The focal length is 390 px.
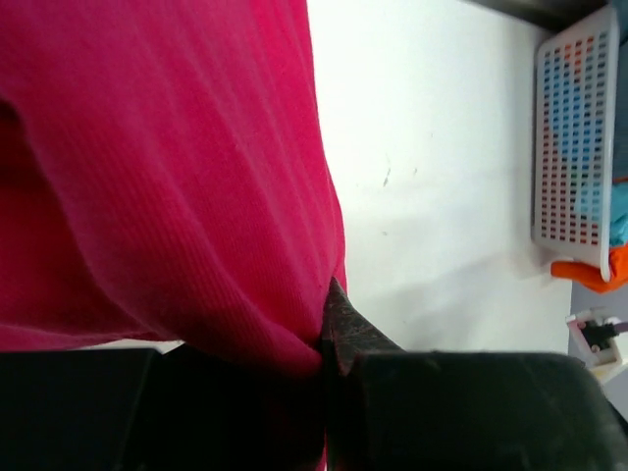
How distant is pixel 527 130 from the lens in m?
0.527

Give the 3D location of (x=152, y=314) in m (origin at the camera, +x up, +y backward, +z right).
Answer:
(-0.014, -0.074, -0.032)

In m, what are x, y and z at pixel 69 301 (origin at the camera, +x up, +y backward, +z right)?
(-0.015, -0.093, -0.061)

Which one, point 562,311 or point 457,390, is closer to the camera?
point 457,390

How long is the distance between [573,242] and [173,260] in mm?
560

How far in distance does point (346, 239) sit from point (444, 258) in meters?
0.152

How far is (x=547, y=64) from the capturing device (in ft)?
1.621

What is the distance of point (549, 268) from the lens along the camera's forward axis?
1.992ft

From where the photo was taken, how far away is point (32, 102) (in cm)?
6.9

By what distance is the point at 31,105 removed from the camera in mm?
69

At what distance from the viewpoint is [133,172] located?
0.070 m

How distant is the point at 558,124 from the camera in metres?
0.490

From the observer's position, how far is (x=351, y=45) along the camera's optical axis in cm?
33.9

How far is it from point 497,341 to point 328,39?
447mm

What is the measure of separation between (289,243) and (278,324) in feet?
0.073

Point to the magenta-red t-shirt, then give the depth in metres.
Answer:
(168, 167), 0.078 metres

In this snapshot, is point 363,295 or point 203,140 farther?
point 363,295

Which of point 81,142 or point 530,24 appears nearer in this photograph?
point 81,142
